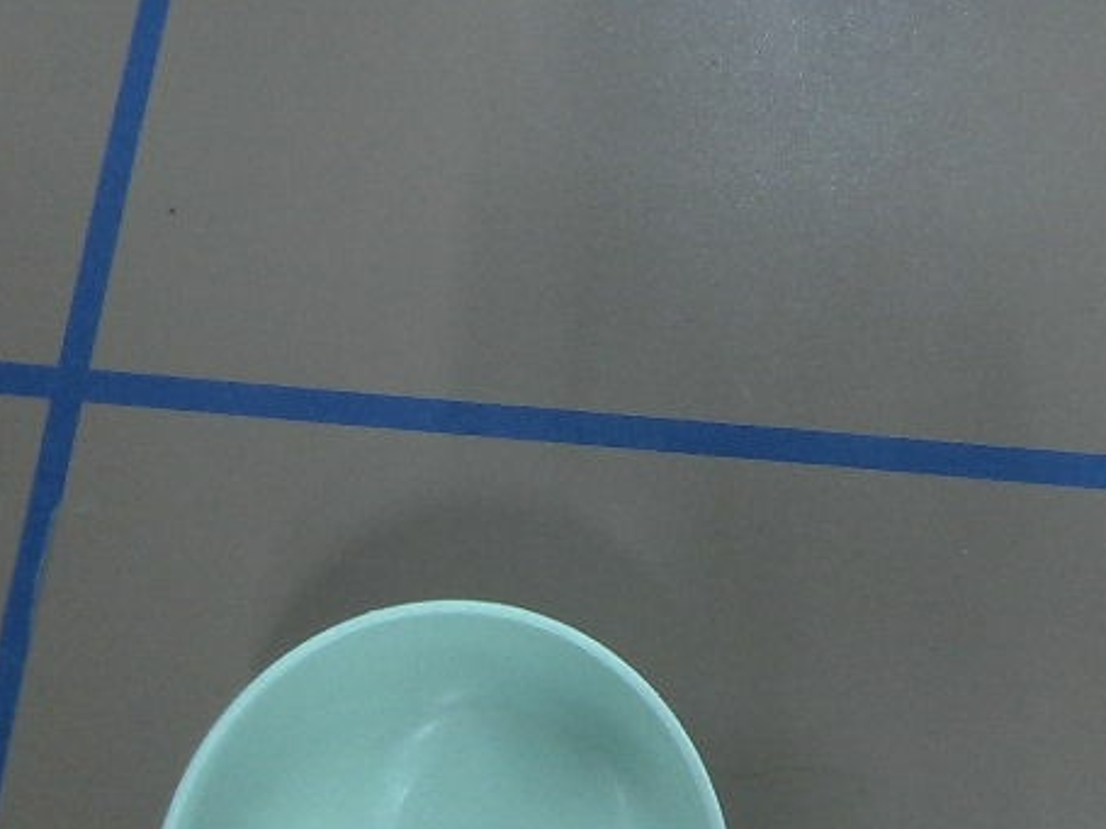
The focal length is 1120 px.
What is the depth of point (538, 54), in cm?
35.9
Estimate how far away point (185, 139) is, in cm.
35.5
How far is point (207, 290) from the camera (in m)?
0.345
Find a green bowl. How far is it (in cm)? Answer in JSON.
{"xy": [441, 752], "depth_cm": 31.0}
